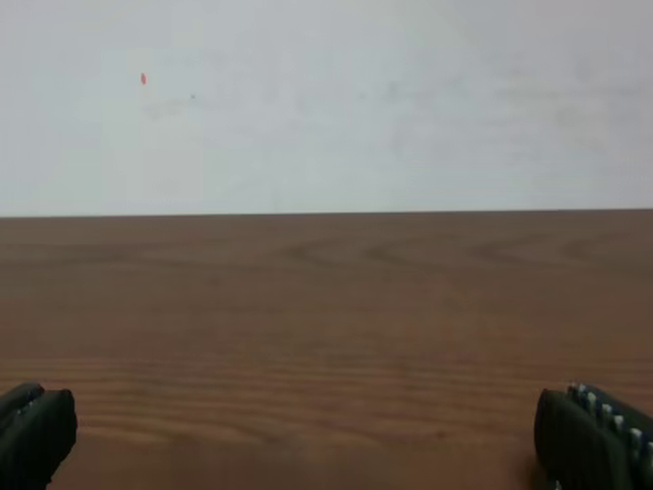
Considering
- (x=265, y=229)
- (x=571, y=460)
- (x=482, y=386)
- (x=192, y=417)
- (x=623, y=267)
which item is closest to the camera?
(x=571, y=460)

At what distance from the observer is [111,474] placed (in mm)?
306

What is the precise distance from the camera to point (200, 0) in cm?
53.0

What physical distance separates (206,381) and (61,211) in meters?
0.392

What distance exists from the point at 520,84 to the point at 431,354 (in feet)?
1.097

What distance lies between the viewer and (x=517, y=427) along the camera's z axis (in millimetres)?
337

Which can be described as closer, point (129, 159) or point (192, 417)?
point (192, 417)

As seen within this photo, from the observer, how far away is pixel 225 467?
311 millimetres

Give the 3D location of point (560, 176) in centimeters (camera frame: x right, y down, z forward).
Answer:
(27.5, -8.1, 61.3)

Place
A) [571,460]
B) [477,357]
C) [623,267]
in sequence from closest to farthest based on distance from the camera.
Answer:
1. [571,460]
2. [477,357]
3. [623,267]

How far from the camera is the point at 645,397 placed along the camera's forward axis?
0.359 metres

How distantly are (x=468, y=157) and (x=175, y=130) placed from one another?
344mm

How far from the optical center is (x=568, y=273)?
503 mm

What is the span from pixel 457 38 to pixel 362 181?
0.187 metres

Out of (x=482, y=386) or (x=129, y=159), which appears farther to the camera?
(x=129, y=159)

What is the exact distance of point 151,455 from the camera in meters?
0.318

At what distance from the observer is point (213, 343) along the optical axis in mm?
415

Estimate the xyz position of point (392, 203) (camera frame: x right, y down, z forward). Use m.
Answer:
(0.079, -0.051, 0.631)

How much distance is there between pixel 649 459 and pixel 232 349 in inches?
14.29

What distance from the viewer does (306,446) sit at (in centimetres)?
32.4

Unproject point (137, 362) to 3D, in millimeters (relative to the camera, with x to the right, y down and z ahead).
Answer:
(-147, 91, 396)

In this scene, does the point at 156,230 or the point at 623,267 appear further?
the point at 156,230

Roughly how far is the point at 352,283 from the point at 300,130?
20.2 centimetres
